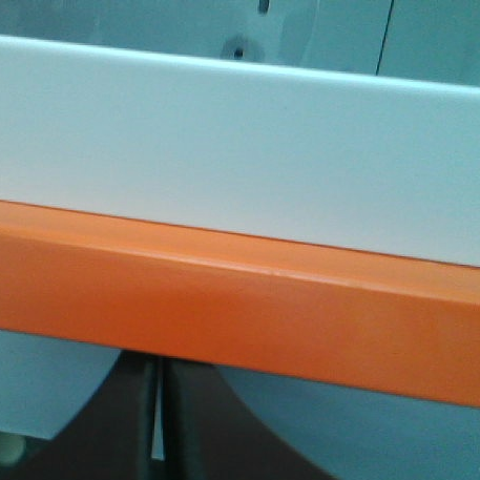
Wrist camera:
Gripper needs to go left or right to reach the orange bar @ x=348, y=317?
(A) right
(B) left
(A) right

